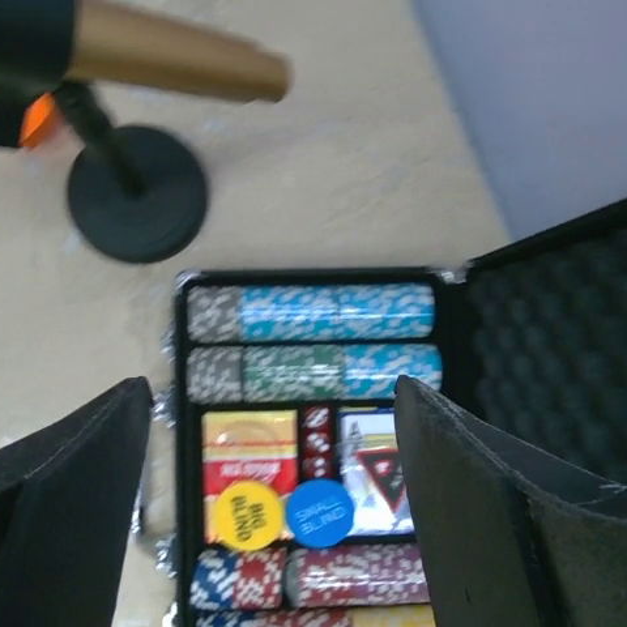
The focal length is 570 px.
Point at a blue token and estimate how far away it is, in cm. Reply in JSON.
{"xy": [320, 512], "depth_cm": 39.9}
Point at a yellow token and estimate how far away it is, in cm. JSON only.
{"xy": [244, 516], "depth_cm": 39.6}
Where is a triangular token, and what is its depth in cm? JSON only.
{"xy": [379, 477], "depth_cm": 40.4}
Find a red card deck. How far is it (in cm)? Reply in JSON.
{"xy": [248, 444], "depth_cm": 40.6}
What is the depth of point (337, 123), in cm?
45.9
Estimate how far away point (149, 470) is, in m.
0.429
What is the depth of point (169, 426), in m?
0.430
